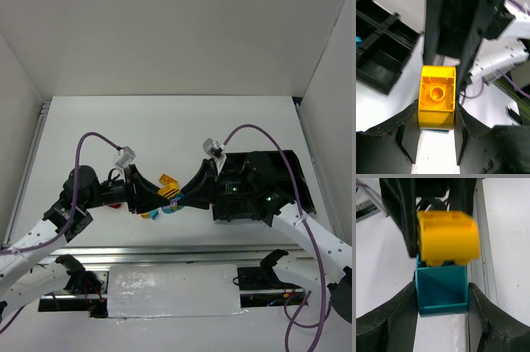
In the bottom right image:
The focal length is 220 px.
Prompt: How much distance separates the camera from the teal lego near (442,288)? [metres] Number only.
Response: 0.138

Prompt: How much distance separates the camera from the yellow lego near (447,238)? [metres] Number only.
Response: 0.117

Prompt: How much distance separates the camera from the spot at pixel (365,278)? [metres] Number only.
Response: 0.696

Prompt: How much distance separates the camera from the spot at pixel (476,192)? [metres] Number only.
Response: 0.661

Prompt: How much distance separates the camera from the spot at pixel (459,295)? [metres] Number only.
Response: 0.138

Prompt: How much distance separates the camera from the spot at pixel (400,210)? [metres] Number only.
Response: 0.181

